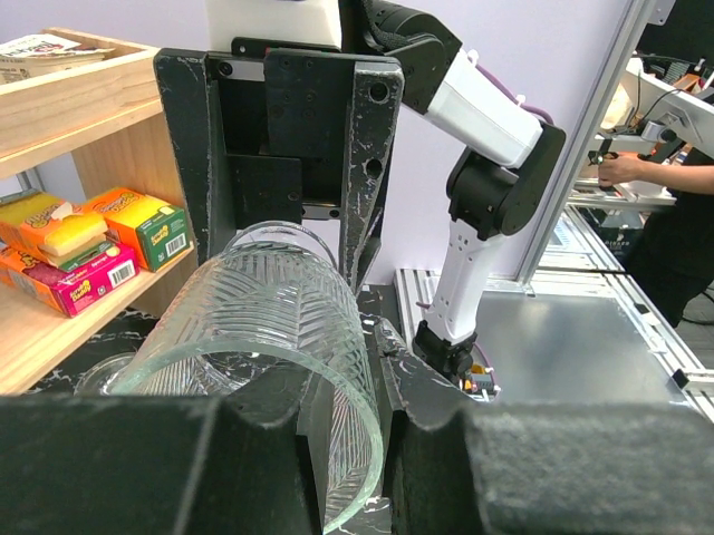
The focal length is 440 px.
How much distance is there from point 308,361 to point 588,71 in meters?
0.84

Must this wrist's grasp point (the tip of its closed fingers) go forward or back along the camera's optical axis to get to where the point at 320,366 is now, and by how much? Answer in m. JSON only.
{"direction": "back", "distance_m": 0.049}

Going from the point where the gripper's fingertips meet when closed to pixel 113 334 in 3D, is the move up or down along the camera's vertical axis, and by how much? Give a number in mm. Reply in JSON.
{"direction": "down", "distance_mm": 95}

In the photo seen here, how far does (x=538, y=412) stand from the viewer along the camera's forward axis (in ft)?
0.11

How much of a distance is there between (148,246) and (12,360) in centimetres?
19.3

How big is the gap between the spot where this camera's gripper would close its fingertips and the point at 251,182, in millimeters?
108

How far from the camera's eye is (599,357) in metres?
0.85

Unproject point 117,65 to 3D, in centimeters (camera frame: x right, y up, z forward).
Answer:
(-25.2, 21.6, 45.0)

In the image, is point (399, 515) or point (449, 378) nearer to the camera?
point (399, 515)

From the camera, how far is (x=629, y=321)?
936mm

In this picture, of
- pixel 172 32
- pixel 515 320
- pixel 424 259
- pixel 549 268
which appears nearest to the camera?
pixel 172 32

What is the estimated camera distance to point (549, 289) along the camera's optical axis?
1001mm

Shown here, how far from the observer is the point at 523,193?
1.569 feet

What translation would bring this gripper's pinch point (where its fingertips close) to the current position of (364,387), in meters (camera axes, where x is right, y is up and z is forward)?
(0.003, -0.009, -0.042)

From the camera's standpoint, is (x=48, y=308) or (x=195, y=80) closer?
(x=195, y=80)

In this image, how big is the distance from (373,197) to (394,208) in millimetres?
719

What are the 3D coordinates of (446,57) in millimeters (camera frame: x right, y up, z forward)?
(64, 155, 313)

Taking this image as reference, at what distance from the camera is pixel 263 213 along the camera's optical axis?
230mm

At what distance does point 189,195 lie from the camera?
19.3cm

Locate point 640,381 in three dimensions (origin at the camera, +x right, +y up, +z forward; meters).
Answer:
(0.528, -0.206, 0.805)

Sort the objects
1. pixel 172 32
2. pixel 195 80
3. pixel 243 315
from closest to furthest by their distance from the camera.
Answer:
pixel 243 315, pixel 195 80, pixel 172 32

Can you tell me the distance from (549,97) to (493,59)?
128 millimetres

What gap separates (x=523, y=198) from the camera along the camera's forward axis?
0.48 meters

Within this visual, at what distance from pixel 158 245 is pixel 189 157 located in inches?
17.41

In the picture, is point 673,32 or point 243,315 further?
point 673,32

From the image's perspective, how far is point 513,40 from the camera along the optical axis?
0.71 metres

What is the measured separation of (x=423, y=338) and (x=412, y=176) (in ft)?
1.12
